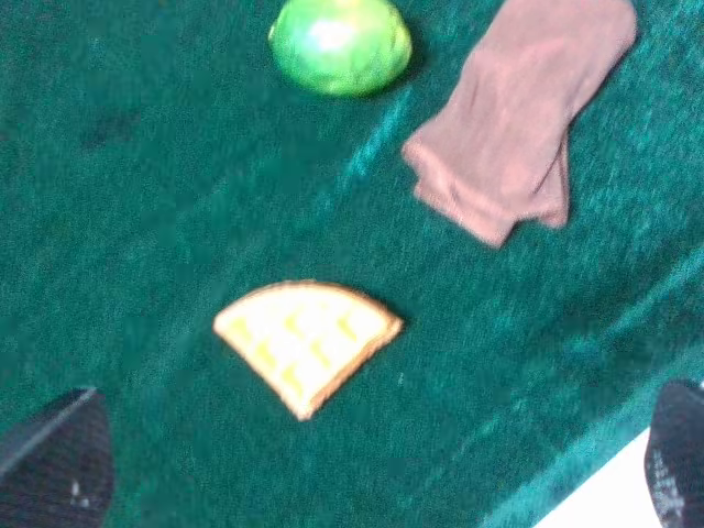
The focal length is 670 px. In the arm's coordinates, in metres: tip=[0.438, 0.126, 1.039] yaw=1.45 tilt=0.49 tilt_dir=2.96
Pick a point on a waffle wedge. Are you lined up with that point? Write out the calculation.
Waffle wedge: pixel (308, 341)
Where the gripper would land: (348, 356)
Error right in the picture ≈ -0.025 m
Error up in the picture ≈ 0.010 m
Picture right, in the arm's axes = (cos(yaw), sin(yaw)) = (cos(1.45), sin(1.45)) = (0.121, 0.993)
Picture up, in the arm's axes = (-sin(yaw), cos(yaw)) = (-0.993, 0.121)
Move = error right × picture right + error up × picture up = -0.025 × (0.121, 0.993) + 0.010 × (-0.993, 0.121) = (-0.013, -0.024) m
Goal = tip + move = (0.438, 0.126) + (-0.013, -0.024) = (0.425, 0.102) m
Distance to move = √((-0.013)² + (-0.024)²) = 0.027 m
Lined up (within 0.02 m)? 0.027 ≥ 0.02, so no
